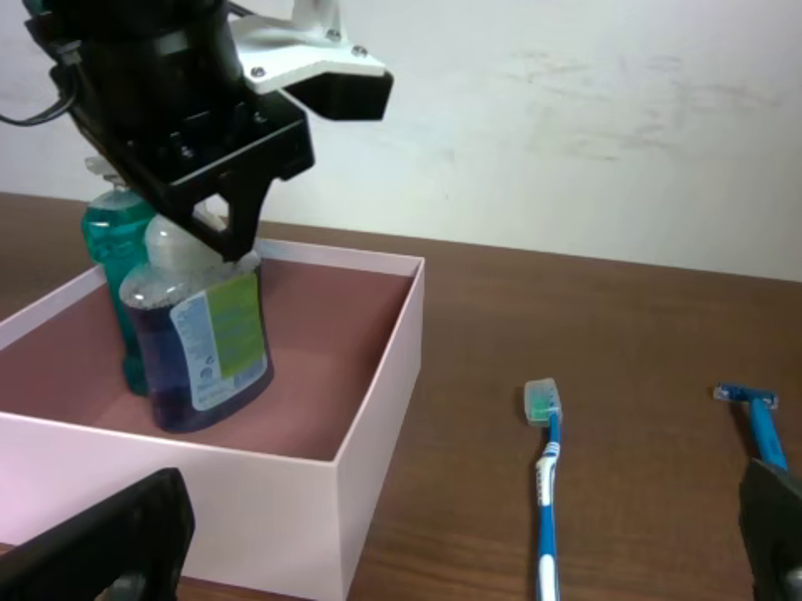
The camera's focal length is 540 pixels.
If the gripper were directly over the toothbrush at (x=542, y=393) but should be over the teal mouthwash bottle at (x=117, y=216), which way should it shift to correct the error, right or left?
left
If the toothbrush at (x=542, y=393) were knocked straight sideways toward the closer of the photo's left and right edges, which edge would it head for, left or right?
right
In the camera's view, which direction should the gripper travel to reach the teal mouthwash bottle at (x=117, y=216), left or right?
left
